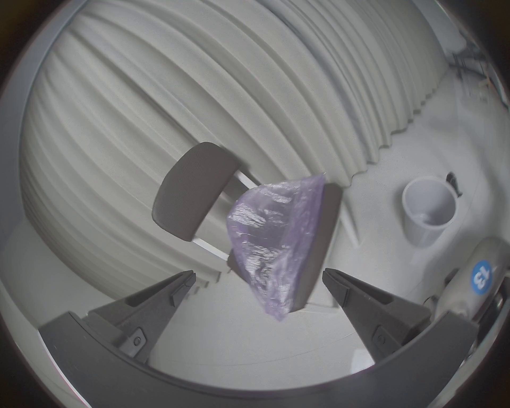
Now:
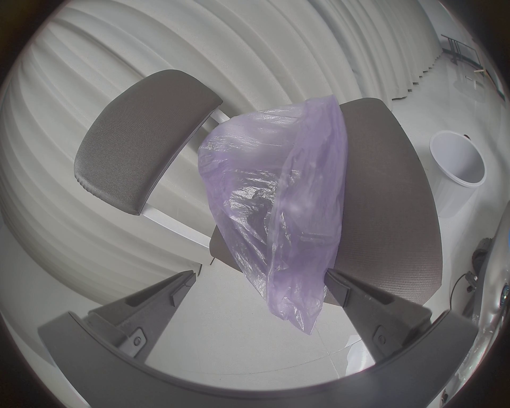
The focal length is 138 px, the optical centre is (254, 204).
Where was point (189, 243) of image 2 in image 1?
[211, 256]
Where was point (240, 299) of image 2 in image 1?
[250, 304]
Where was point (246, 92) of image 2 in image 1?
[260, 145]
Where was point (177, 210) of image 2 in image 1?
[205, 231]
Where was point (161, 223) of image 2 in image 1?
[204, 246]
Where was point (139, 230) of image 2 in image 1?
[171, 243]
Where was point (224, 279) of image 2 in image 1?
[238, 287]
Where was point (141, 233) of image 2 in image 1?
[173, 246]
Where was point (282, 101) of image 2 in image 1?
[288, 153]
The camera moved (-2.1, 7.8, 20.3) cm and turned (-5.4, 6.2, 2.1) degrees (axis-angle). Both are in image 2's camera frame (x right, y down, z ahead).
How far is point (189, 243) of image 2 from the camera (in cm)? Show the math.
Match in image 1: (211, 256)
Lens distortion: too large to triangulate
Depth by eye ~ 81.8 cm
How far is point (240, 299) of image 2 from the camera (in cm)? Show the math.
Match in image 1: (250, 304)
Lens distortion: too large to triangulate
Depth by eye ~ 64.2 cm
